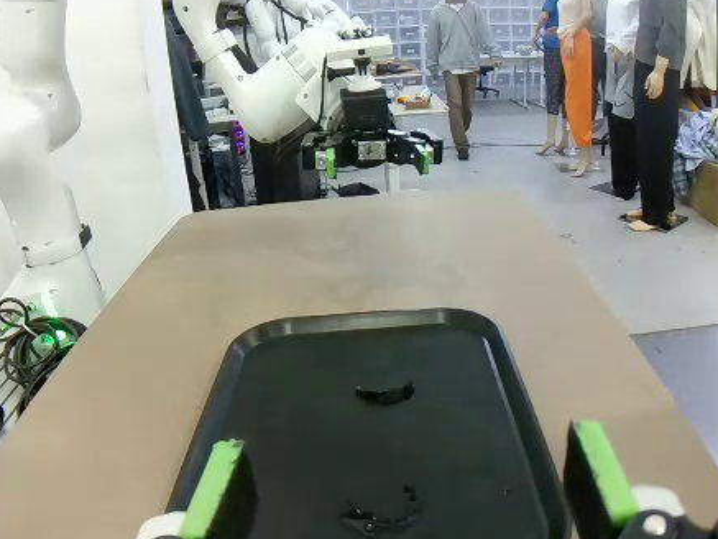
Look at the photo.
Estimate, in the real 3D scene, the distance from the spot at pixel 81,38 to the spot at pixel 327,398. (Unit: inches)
63.8

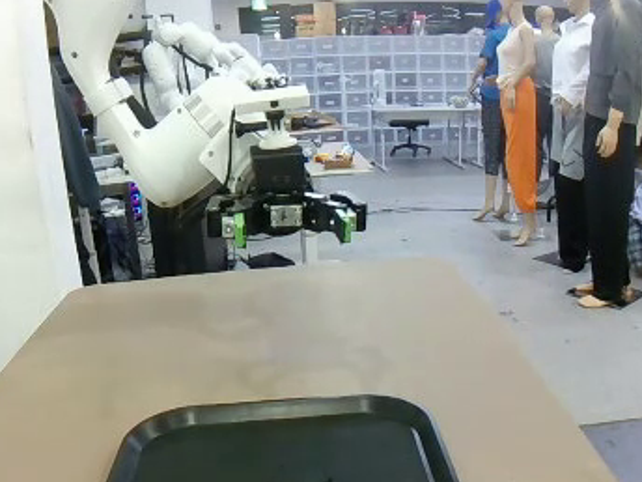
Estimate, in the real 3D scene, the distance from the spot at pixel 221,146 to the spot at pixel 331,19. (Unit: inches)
216.9

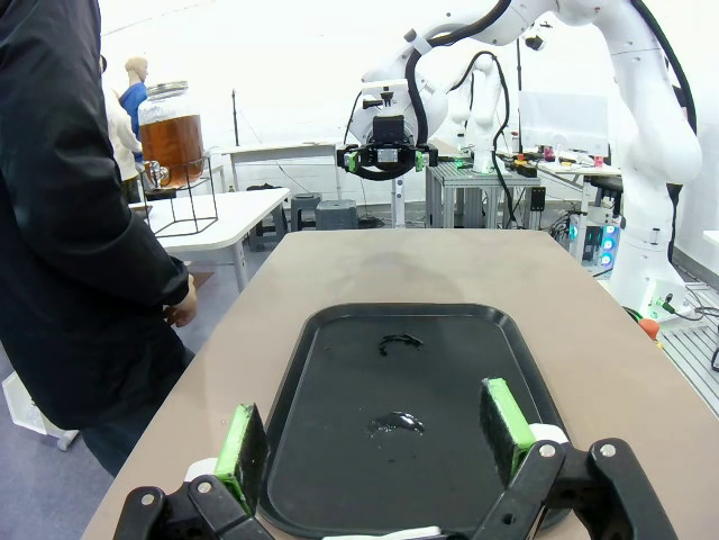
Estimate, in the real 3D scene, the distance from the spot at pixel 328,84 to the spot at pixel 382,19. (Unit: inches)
30.2

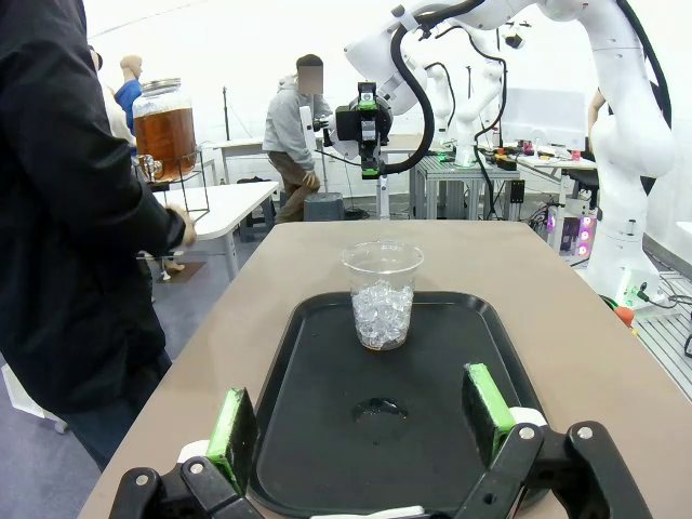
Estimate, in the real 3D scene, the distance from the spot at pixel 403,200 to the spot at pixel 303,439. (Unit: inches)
132.1

